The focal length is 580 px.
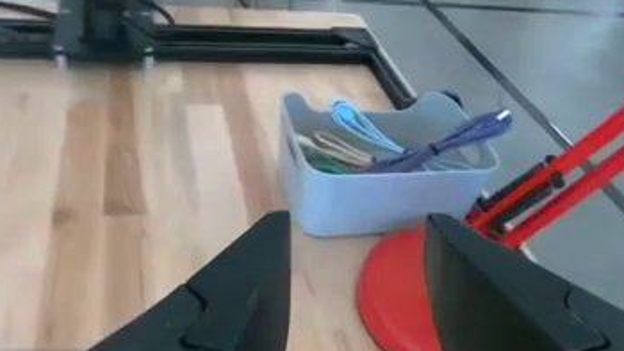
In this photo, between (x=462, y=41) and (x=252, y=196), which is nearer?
(x=252, y=196)

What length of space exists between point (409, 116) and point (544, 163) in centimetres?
24.2

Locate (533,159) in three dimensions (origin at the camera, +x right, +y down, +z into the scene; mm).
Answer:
(959, -71, 2539)

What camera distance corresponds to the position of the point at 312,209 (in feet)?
1.755

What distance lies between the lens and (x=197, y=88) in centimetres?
72.4

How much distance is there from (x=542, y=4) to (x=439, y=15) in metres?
0.916

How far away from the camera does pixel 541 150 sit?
2.607m

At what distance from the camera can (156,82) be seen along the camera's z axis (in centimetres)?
71.9

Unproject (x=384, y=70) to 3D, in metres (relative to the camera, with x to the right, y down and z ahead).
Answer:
(0.102, -0.149, 0.820)

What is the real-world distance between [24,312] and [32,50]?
1.302ft

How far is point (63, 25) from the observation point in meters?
0.739

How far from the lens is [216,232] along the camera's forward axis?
1.769 feet

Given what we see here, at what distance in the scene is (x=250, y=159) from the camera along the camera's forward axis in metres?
0.632

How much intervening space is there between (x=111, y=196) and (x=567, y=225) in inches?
78.90

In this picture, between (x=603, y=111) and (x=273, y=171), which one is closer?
(x=273, y=171)

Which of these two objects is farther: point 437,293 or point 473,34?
point 473,34

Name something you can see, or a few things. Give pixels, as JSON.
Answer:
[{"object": "white bin", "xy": [378, 161]}]

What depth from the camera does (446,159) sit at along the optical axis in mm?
616
